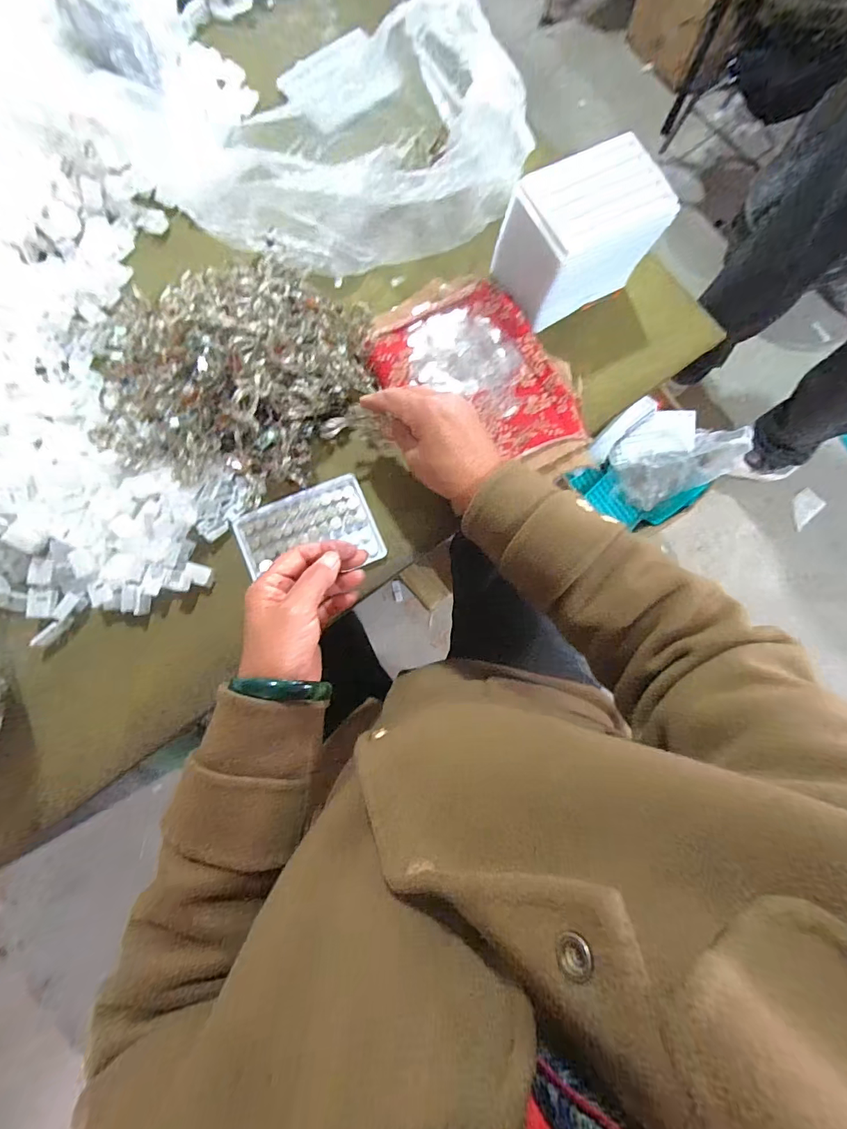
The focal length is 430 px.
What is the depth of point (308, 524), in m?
0.42
